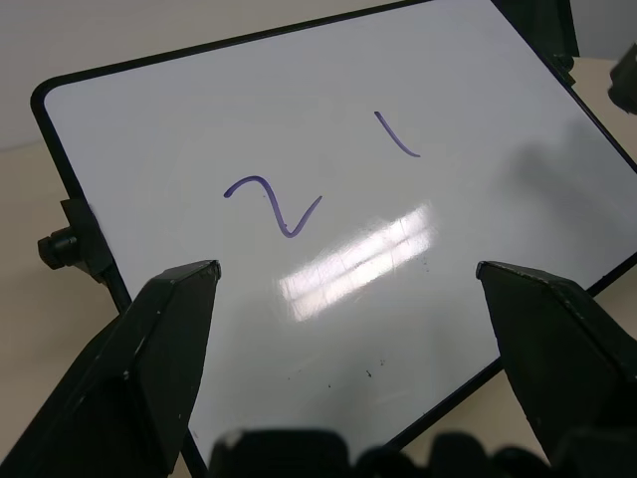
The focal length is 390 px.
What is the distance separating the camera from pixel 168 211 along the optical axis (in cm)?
15.8

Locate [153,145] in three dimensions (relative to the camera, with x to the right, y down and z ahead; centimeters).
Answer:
(-7.0, -4.1, 16.7)

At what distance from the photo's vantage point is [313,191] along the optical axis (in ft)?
0.581

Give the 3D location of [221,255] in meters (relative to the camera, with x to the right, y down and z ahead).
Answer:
(-0.039, 0.005, 0.157)

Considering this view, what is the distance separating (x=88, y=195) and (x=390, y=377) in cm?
14.0

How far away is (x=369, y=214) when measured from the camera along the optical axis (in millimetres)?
181

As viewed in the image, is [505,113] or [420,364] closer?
[420,364]

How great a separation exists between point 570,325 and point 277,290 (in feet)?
0.353

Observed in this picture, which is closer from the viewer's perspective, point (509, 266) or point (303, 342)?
point (509, 266)

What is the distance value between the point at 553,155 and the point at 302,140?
15.1 cm

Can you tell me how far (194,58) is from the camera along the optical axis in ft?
0.620

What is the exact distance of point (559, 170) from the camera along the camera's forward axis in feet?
0.733

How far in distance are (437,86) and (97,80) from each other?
17.5 centimetres

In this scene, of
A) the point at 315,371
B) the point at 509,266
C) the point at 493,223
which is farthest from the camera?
the point at 493,223

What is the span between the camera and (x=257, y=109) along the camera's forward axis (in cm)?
18.6

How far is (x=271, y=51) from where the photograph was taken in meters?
0.202

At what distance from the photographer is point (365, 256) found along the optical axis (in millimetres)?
173

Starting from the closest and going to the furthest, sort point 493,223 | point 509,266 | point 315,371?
point 509,266 → point 315,371 → point 493,223

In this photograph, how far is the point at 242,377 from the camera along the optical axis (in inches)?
5.58

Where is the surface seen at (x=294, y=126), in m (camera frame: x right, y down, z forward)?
(-0.011, -0.055, 0.187)

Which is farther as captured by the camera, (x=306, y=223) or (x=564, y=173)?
(x=564, y=173)

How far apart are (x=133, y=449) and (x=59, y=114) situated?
15.4cm

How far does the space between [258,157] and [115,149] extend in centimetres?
5.9
